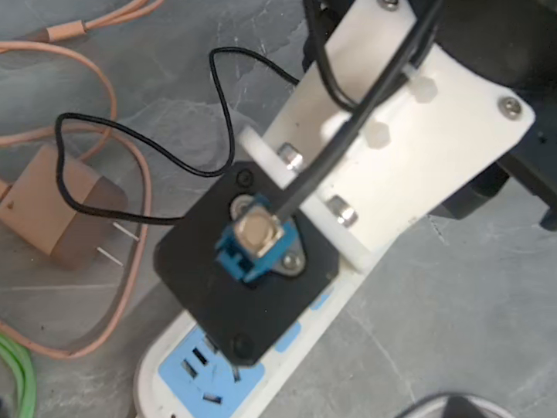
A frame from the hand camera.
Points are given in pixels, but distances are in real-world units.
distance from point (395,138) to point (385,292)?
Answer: Somewhere around 18 cm.
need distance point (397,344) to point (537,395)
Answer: My estimate is 8 cm.
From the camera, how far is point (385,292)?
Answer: 29 cm, roughly.
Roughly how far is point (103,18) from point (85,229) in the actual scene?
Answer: Roughly 12 cm in a straight line.
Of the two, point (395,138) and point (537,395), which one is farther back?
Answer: Point (537,395) is further away.
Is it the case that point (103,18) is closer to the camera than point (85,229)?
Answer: No.
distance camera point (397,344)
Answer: Approximately 28 cm.
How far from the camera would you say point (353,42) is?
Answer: Its depth is about 13 cm.
